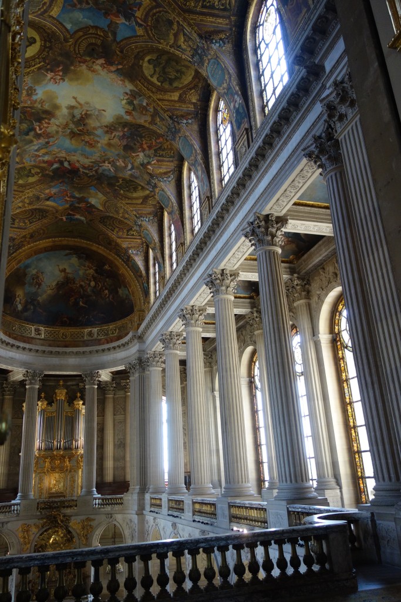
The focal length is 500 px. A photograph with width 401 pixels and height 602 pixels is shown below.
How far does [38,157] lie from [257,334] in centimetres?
1156

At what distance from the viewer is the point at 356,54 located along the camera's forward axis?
15.0 feet

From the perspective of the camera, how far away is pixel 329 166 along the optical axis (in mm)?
9102

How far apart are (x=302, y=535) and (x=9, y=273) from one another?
79.5 ft

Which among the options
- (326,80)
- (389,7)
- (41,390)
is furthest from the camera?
(41,390)

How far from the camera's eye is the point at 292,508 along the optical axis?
971 cm

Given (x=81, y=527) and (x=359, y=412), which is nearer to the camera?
(x=359, y=412)

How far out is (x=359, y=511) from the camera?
717 cm

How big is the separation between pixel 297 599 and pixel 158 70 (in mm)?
15422

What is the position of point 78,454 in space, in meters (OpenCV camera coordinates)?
(-6.69, 8.42, 27.69)

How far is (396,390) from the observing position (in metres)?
6.73

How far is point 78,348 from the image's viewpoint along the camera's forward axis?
92.9 ft

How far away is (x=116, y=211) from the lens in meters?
24.2

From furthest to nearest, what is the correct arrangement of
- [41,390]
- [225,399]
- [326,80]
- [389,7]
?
1. [41,390]
2. [225,399]
3. [326,80]
4. [389,7]

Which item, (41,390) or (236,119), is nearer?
(236,119)

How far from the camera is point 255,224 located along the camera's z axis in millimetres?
12609

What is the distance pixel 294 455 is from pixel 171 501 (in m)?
9.92

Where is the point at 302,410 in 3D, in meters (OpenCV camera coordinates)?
(3.53, 3.80, 17.47)

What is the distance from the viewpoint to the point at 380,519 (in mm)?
6848

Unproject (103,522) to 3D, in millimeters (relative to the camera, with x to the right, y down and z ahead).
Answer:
(-4845, 10988, 25000)

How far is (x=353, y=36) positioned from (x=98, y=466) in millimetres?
27944

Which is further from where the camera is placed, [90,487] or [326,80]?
[90,487]

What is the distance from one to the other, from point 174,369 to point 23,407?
478 inches
